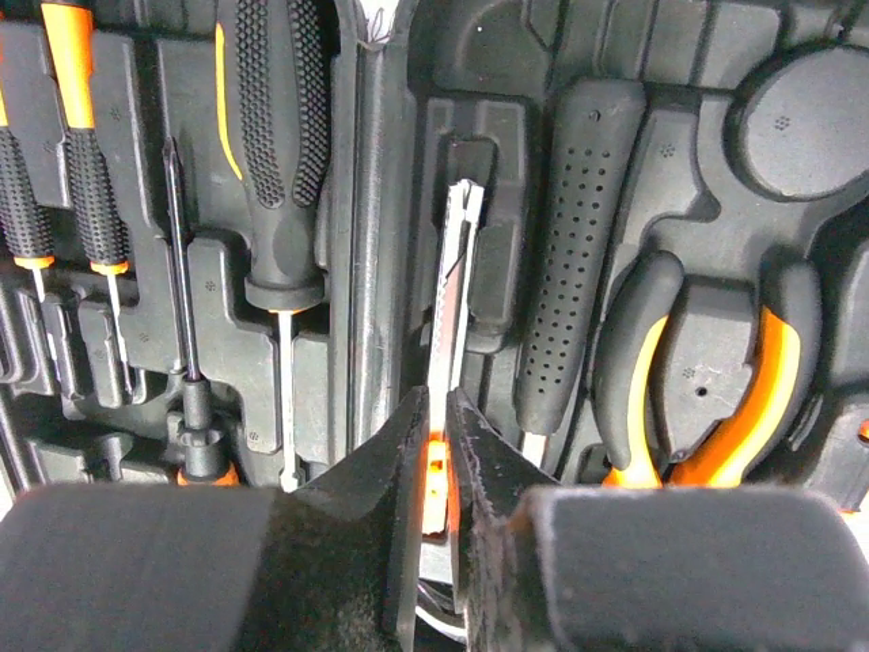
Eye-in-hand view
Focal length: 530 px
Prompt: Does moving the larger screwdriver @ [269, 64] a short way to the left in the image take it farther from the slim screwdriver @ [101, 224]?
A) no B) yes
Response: A)

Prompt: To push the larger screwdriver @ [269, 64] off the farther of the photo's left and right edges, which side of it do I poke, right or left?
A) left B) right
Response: A)

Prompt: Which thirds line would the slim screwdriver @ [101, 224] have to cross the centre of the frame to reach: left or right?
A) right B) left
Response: A)

